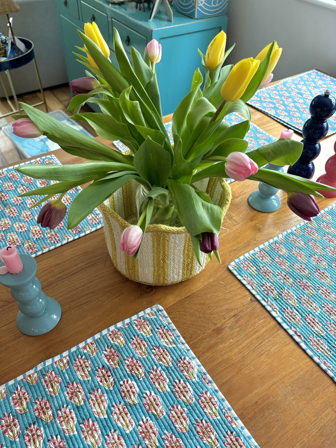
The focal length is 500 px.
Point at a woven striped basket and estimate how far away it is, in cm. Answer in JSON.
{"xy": [158, 239], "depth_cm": 81.4}
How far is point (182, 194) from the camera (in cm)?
74.1
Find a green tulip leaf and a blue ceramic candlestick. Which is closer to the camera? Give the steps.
Green tulip leaf: at (71, 170), depth ≈ 72.8 cm
Blue ceramic candlestick: at (266, 195), depth ≈ 108.6 cm
Depths: 72.8 < 108.6
Answer: green tulip leaf
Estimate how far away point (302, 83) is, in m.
1.576
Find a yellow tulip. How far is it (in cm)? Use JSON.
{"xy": [96, 39], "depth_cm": 79.3}
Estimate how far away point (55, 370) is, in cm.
80.1
